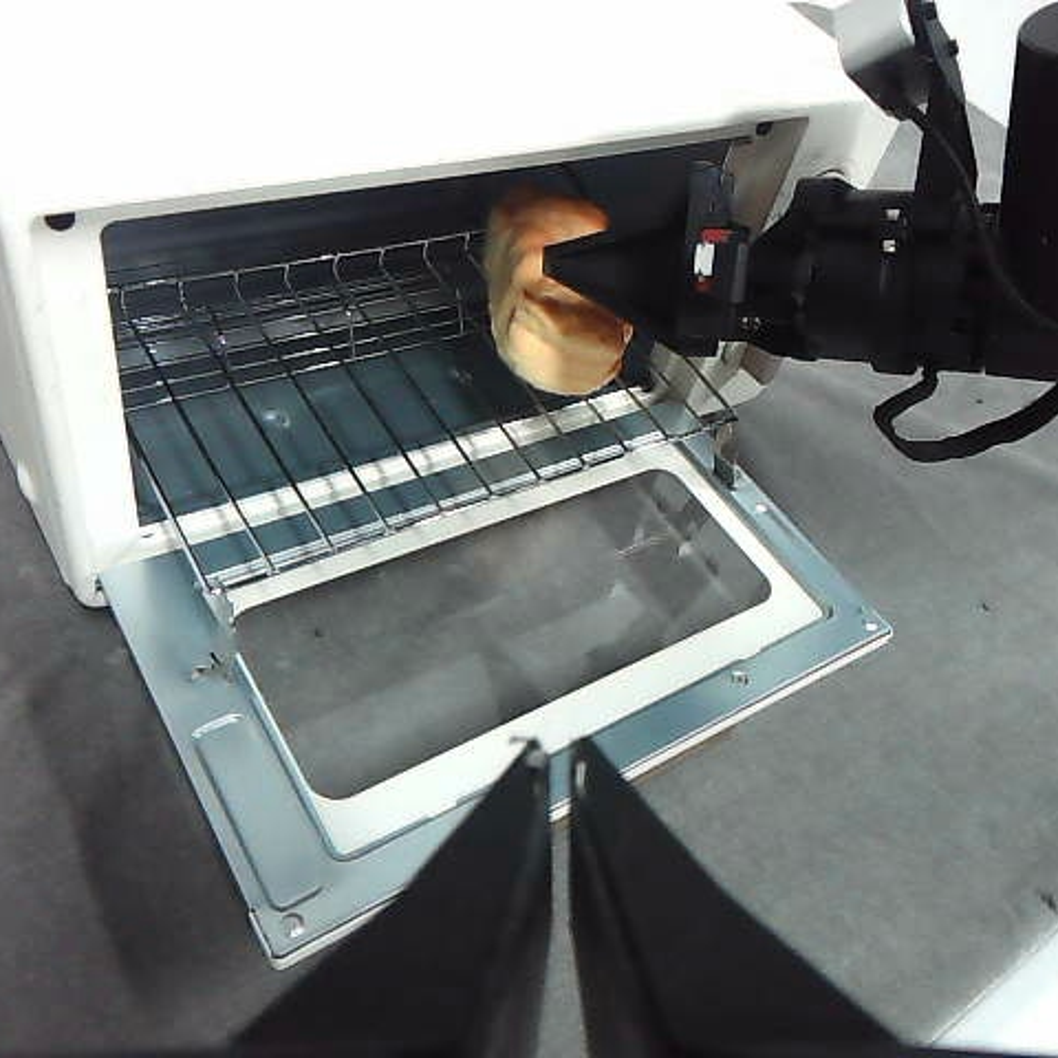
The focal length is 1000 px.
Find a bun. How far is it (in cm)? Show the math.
Location: (538, 309)
Opposite edges: (528, 188), (577, 396)
Size in pixels = √((577 − 528)² + (396 − 188)²) = 214 px
True size ≈ 8.8 cm
Depth = focal length × true size ÷ size in pixels = 1000 × 8.8 ÷ 214 = 41.1 cm
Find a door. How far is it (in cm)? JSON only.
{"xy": [499, 660], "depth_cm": 43.7}
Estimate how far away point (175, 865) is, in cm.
35.1
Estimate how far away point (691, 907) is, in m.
0.08
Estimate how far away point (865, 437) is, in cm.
59.9
